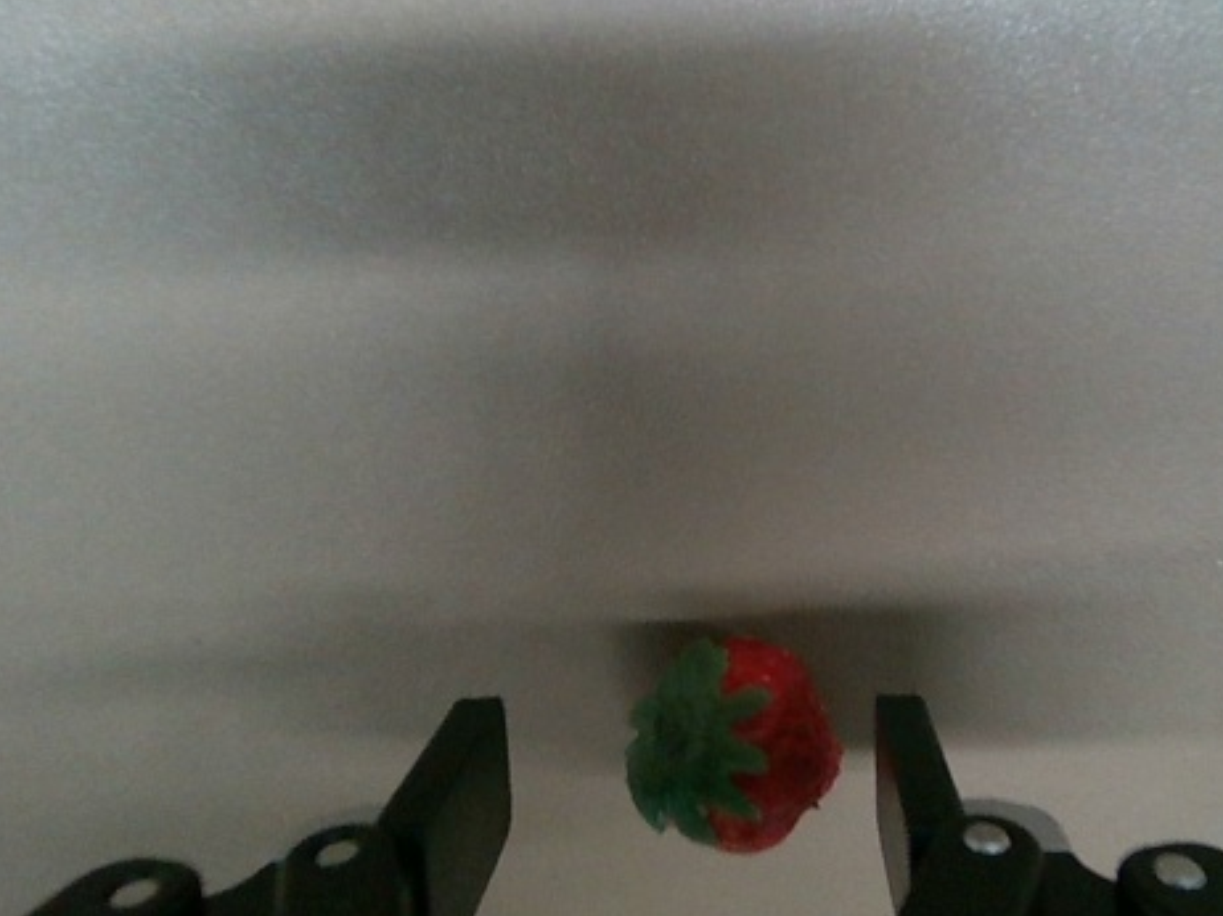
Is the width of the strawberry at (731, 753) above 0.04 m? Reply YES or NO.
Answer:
NO
